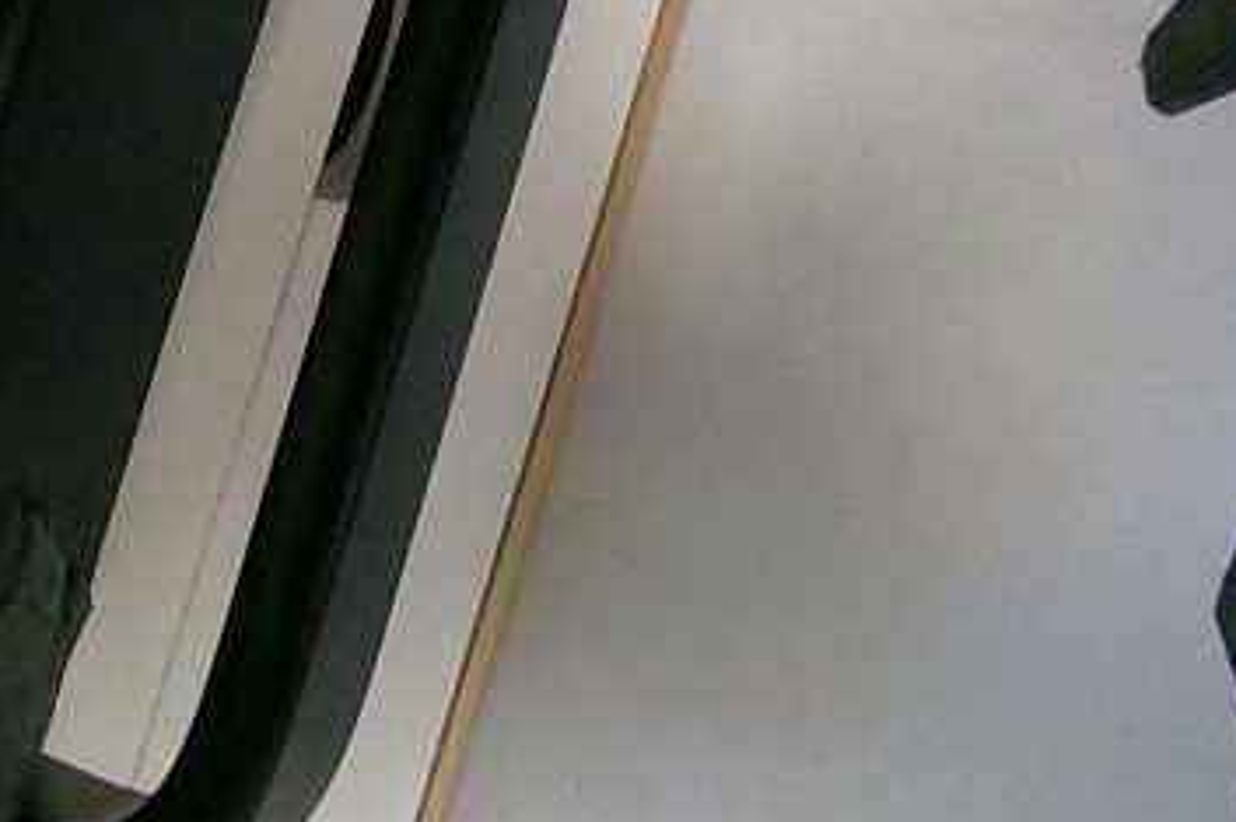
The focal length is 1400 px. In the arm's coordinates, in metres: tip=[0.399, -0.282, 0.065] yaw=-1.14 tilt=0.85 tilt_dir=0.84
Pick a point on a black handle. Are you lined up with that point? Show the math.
Black handle: at (432, 204)
Going straight down, the gripper lands at: (912, 596)
Offset right in the image ~ -0.008 m
Offset up in the image ~ 0.021 m
Image right, in the arm's axes = (cos(yaw), sin(yaw)) = (cos(-1.14), sin(-1.14)) = (0.418, -0.909)
Image up, in the arm's axes = (-sin(yaw), cos(yaw)) = (0.909, 0.418)
Move = offset right * image right + offset up * image up = -0.008 * (0.418, -0.909) + 0.021 * (0.909, 0.418) = (0.016, 0.016) m
Target = tip + move = (0.399, -0.282) + (0.016, 0.016) = (0.415, -0.266) m
Length of the move = sqrt(0.016**2 + 0.016**2) = 0.023 m
Lined up (within 0.02 m)? 0.023 >= 0.02, so no
